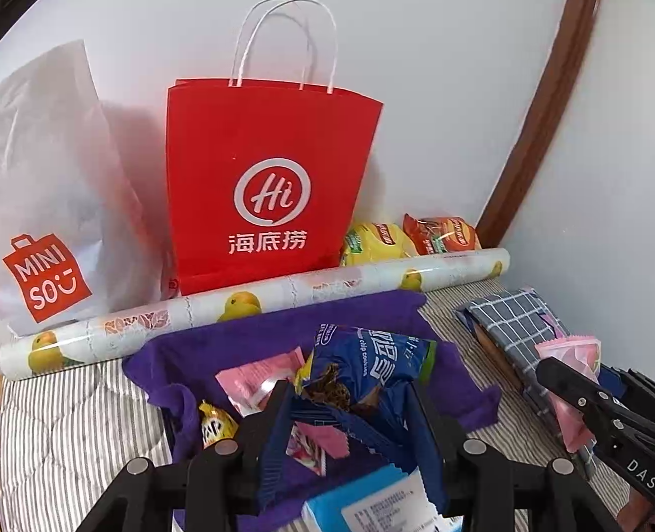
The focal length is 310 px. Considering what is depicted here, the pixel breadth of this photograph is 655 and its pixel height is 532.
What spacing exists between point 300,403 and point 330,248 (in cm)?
30.9

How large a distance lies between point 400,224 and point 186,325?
459 millimetres

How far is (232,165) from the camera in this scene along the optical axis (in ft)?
0.94

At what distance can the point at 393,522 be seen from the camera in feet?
0.53

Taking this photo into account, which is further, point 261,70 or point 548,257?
point 548,257

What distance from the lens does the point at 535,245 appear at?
613 millimetres

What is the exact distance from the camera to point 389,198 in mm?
558

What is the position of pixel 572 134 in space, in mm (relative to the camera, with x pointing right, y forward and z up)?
(527, 475, 322)

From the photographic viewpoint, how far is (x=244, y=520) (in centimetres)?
16.3

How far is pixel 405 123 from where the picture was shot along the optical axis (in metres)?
0.47

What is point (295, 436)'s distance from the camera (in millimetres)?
225

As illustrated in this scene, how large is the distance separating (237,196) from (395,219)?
0.37 meters

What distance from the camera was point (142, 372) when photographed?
26.5 centimetres

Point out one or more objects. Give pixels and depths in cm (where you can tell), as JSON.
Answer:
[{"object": "striped bedcover", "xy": [75, 443]}, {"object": "crumpled blue cookie packet", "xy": [370, 378], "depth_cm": 10.9}, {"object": "purple towel", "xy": [265, 338], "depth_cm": 34.0}, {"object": "red paper bag", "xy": [265, 189], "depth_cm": 31.8}, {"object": "white plastic Miniso bag", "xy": [40, 204]}, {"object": "light-blue box", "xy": [385, 528], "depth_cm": 15.7}]

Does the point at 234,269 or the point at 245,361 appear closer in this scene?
the point at 245,361

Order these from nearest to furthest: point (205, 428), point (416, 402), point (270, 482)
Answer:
point (270, 482)
point (416, 402)
point (205, 428)

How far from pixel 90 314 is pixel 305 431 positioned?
26.0 cm

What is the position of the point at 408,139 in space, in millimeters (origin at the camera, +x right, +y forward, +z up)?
(135, 490, 224)
